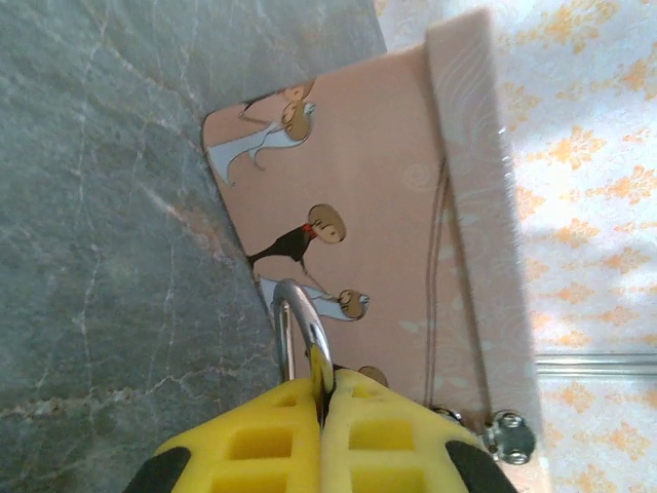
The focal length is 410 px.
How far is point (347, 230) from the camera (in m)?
0.12
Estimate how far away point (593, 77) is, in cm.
39.0
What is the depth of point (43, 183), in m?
0.08
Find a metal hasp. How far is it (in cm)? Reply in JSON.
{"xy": [509, 439], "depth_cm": 12.4}
